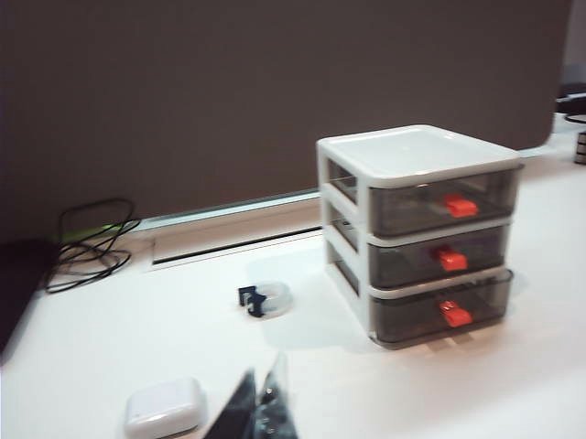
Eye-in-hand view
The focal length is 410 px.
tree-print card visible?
No.
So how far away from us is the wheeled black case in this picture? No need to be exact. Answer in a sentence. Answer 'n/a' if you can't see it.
n/a
